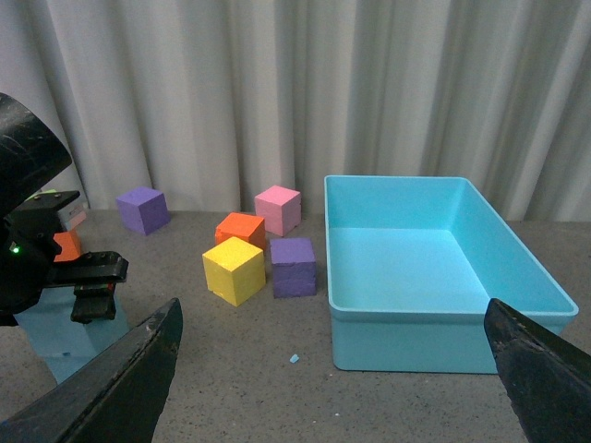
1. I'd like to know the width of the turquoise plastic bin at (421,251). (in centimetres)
27.8
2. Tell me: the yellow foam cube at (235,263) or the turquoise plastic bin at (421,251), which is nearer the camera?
yellow foam cube
